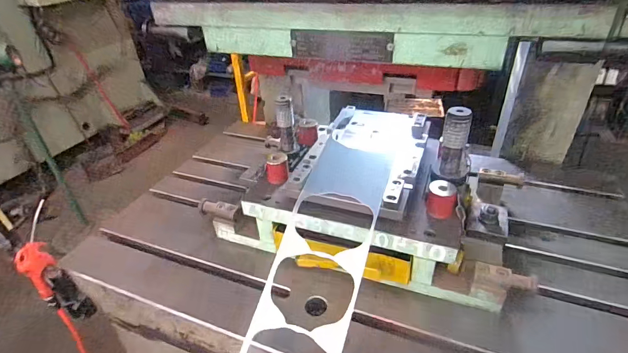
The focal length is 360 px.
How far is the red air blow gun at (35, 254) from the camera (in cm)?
84.4
